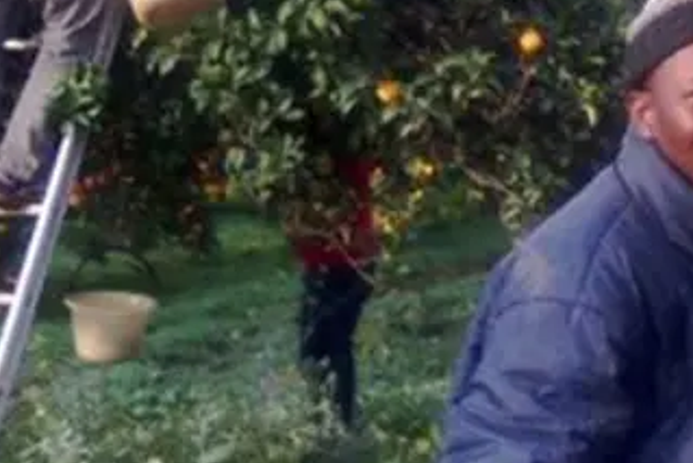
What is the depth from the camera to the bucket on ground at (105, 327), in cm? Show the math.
Opposite edges: (64, 306), (157, 306)
Real size parallel to the image plane ~ 26.3 cm
Apparent size = 157 - 64 = 93 px
Focal length ~ 2050 px
Depth = focal length * real size / apparent size = 2050 * 26.3 / 93 = 579.7 cm
